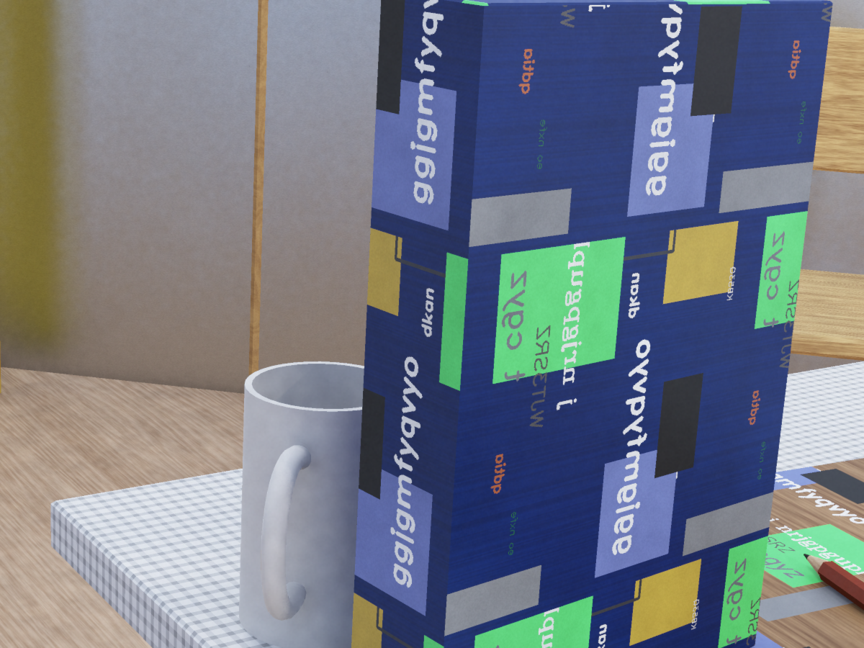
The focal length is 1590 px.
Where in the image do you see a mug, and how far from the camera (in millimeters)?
[316,497], 657 millimeters

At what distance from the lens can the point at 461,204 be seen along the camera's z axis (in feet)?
1.74

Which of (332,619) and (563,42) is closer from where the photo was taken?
(563,42)

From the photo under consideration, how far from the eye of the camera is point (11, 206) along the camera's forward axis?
10.642 feet

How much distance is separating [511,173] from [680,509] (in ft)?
0.59

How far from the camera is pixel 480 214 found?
52.9cm

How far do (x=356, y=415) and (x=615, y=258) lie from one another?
137mm

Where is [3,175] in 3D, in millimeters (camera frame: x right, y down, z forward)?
(-870, -302, 3229)

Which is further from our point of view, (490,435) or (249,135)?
(249,135)

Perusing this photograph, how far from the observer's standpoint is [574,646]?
61.6cm

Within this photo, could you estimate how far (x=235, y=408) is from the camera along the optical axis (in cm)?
316.8

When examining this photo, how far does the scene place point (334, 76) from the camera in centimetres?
305.8

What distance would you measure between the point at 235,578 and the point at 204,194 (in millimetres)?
2479

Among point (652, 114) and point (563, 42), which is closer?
point (563, 42)

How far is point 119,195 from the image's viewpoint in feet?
10.49

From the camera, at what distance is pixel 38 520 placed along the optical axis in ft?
8.47

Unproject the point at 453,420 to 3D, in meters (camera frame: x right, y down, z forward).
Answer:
(0.007, 0.033, 0.547)

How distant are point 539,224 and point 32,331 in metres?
2.89
